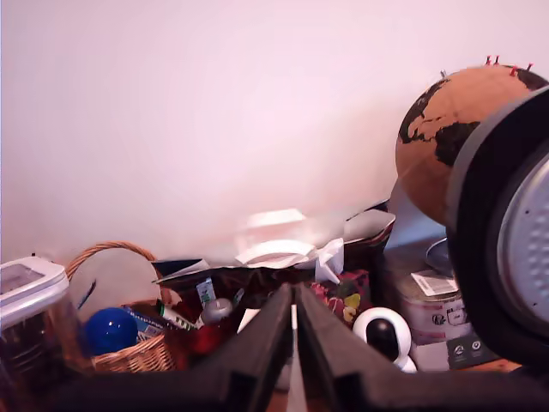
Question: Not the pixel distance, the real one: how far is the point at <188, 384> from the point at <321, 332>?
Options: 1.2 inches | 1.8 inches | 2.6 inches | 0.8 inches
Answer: 1.8 inches

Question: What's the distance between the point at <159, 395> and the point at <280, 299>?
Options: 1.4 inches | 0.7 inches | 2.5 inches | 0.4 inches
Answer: 2.5 inches

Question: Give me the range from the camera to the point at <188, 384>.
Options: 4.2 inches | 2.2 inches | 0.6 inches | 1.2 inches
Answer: 2.2 inches

